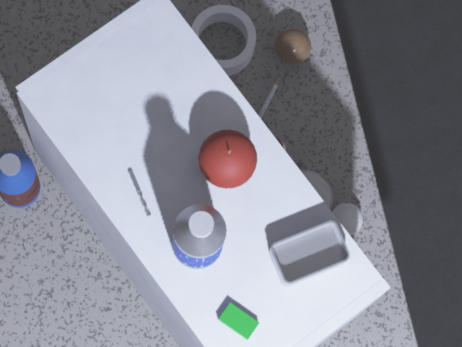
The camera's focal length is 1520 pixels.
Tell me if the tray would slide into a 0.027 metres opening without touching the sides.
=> no
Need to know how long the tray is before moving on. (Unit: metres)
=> It's about 0.1 metres long.
